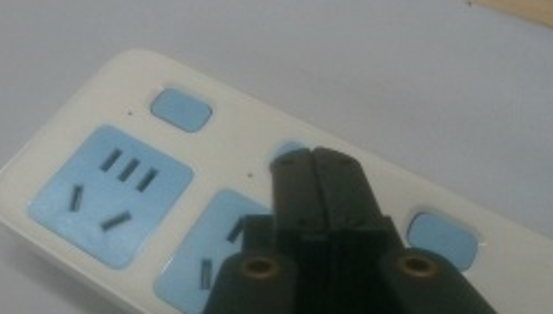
Operator: How far away does the point at column 439, row 182 sit from the point where this was shot?
Robot: Roughly 0.17 meters
Operator: Which has the larger depth value, the point at column 379, row 45 or the point at column 235, row 231?
Robot: The point at column 379, row 45
Operator: Quick one: the point at column 63, row 9 or the point at column 264, row 202, which is farther out from the camera?
Robot: The point at column 63, row 9
Operator: Which one is more in the foreground, the point at column 388, row 36 or the point at column 527, row 259?
Robot: The point at column 527, row 259
Operator: How far apart, point to point, are the power strip @ column 133, row 180 and the point at column 264, row 202?
Robot: Roughly 0.04 meters
Operator: Could you estimate how far the power strip @ column 133, row 180 is from the camera?
Robot: Roughly 0.13 meters
Operator: Using depth, how far is the point at column 379, row 45 from the point at column 439, row 182?
Robot: Roughly 0.07 meters
Operator: How far is it from the point at column 235, row 231 over to the point at column 527, row 259?
Robot: Roughly 0.08 meters
